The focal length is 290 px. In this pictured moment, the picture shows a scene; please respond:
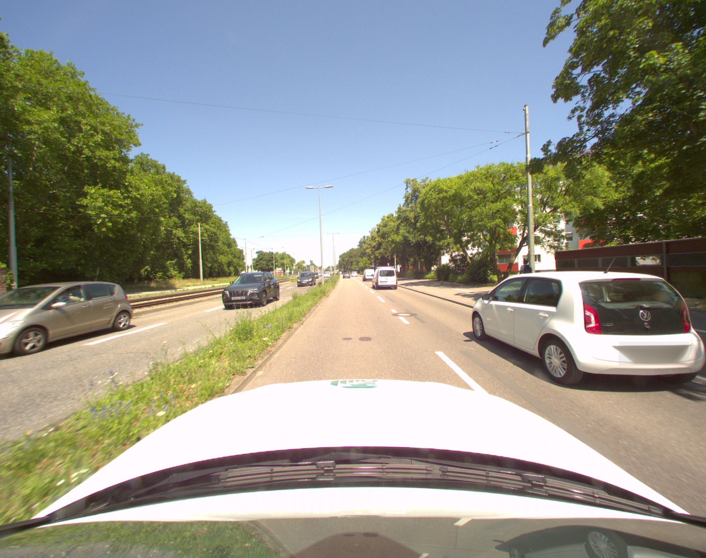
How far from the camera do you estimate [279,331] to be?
6.48 meters

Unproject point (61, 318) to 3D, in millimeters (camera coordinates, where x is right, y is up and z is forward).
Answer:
(-7203, -968, 7154)

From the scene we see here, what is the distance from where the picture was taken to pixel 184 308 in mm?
14993

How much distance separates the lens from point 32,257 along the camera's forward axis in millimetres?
23452

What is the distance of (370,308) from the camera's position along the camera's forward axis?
12002mm

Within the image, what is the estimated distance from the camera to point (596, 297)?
341 centimetres

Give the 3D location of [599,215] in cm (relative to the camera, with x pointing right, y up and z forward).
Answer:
(2186, 561, 2589)

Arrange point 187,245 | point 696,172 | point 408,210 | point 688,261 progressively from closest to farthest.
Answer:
1. point 696,172
2. point 688,261
3. point 408,210
4. point 187,245

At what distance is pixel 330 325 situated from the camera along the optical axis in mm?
8321

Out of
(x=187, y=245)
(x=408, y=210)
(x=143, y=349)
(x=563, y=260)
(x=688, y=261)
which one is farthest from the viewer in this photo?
(x=187, y=245)

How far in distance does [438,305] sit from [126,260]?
3140 cm

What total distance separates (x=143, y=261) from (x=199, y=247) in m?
18.4

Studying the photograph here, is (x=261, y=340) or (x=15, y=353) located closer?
(x=261, y=340)

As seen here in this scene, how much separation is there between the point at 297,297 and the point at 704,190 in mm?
15607

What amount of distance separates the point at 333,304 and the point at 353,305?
1.13m

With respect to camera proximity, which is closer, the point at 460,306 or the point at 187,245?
the point at 460,306

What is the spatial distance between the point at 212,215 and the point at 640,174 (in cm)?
5875

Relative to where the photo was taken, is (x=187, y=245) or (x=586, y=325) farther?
(x=187, y=245)

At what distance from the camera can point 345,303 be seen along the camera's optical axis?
14047mm

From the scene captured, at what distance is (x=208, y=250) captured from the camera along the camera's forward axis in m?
53.4

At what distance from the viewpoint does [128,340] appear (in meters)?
7.10

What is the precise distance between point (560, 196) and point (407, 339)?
762 inches

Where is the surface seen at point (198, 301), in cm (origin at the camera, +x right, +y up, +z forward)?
(-979, -142, 1833)
